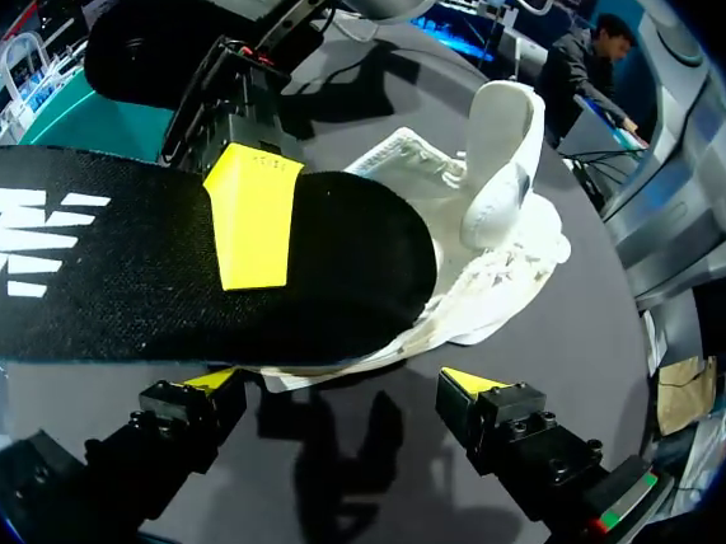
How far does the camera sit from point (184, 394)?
approximately 62 mm
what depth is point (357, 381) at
approximately 180 mm
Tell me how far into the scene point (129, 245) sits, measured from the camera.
approximately 45 mm
